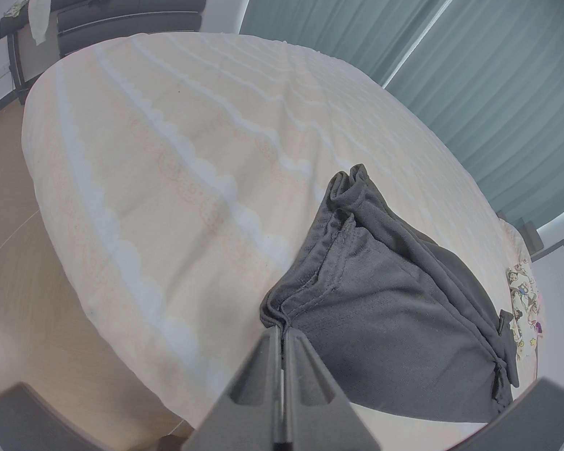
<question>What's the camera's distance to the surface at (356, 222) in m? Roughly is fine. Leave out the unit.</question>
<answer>0.15</answer>
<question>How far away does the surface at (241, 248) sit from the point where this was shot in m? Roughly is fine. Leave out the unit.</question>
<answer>0.12</answer>
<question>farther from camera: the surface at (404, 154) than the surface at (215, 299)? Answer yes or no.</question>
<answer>Yes.</answer>
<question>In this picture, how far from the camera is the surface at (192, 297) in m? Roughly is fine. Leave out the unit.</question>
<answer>0.09</answer>
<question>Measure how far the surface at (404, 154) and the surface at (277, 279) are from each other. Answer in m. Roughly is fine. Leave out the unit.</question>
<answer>0.40</answer>
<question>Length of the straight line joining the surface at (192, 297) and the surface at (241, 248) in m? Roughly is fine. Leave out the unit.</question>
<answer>0.04</answer>
